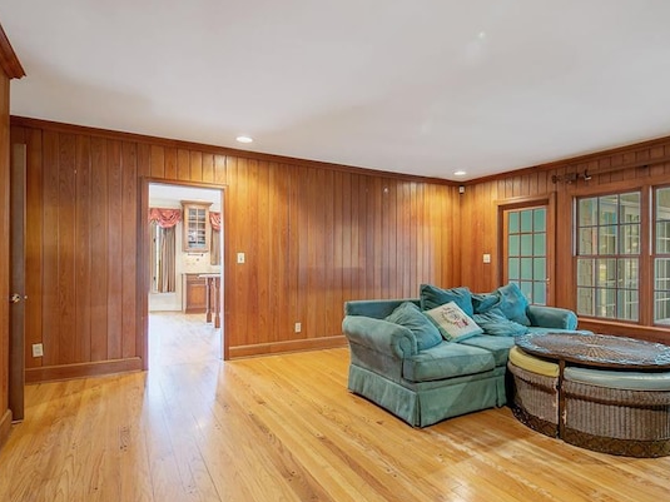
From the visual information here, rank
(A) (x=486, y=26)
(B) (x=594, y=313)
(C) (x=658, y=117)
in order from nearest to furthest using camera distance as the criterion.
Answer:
(A) (x=486, y=26) < (C) (x=658, y=117) < (B) (x=594, y=313)

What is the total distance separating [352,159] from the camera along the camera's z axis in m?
5.34

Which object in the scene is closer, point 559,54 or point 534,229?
point 559,54

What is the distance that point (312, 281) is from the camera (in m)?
5.44

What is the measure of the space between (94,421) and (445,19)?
11.7 ft

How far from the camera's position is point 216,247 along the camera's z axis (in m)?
9.63

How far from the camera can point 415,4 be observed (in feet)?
6.75

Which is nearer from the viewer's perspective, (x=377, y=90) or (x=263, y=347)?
(x=377, y=90)

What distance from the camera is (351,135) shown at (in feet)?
14.1

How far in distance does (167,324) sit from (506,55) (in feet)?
22.7

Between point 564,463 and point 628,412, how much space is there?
52 centimetres

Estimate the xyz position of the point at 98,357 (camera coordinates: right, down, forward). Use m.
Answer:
(-2.38, 1.07, 4.22)

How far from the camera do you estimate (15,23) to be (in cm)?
235

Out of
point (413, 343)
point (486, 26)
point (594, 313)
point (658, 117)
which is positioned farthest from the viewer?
point (594, 313)

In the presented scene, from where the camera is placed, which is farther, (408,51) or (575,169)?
(575,169)

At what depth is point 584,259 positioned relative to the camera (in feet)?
16.6

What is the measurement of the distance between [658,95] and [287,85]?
9.50 ft

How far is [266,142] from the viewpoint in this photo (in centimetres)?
458

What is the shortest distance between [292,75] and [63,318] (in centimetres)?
324

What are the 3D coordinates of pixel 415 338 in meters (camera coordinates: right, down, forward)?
(0.60, 0.65, 3.00)

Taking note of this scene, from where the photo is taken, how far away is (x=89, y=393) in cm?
368

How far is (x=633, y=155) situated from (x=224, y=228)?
476 cm

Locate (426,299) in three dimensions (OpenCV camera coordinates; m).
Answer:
(0.88, 0.47, 3.86)
